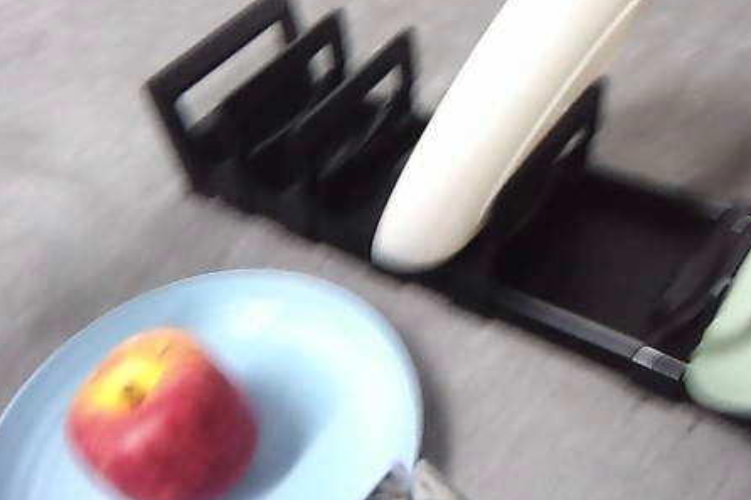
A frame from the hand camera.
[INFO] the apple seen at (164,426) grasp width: 2.9 in
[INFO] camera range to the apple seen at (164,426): 11.4 in
